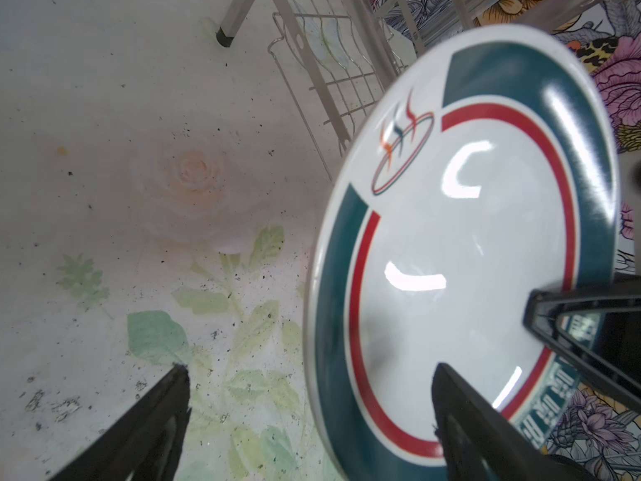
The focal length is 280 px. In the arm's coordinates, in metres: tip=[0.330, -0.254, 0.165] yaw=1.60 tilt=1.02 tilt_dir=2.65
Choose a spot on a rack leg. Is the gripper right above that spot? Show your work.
Rack leg: pixel (230, 27)
Spot straight below the gripper: (310, 384)
Error right in the image ~ -0.005 m
Error up in the image ~ 0.289 m
Image right, in the arm's axes = (cos(yaw), sin(yaw)) = (cos(1.60), sin(1.60)) = (-0.029, 1.000)
Image up, in the arm's axes = (-sin(yaw), cos(yaw)) = (-1.000, -0.029)
Move = error right * image right + error up * image up = -0.005 * (-0.029, 1.000) + 0.289 * (-1.000, -0.029) = (-0.289, -0.013) m
Target = tip + move = (0.330, -0.254) + (-0.289, -0.013) = (0.041, -0.267) m
Distance to move = sqrt((-0.289)**2 + (-0.013)**2) = 0.289 m
Lined up (within 0.02 m)? 0.289 >= 0.02, so no
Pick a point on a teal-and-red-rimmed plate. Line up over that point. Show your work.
Teal-and-red-rimmed plate: pixel (473, 208)
Spot straight below the gripper: (310, 384)
Error right in the image ~ 0.057 m
Error up in the image ~ 0.061 m
Image right, in the arm's axes = (cos(yaw), sin(yaw)) = (cos(1.60), sin(1.60)) = (-0.029, 1.000)
Image up, in the arm's axes = (-sin(yaw), cos(yaw)) = (-1.000, -0.029)
Move = error right * image right + error up * image up = 0.057 * (-0.029, 1.000) + 0.061 * (-1.000, -0.029) = (-0.063, 0.055) m
Target = tip + move = (0.330, -0.254) + (-0.063, 0.055) = (0.267, -0.199) m
Distance to move = sqrt((-0.063)**2 + 0.055**2) = 0.084 m
Lined up to begin with (within 0.02 m)? 0.084 >= 0.02, so no
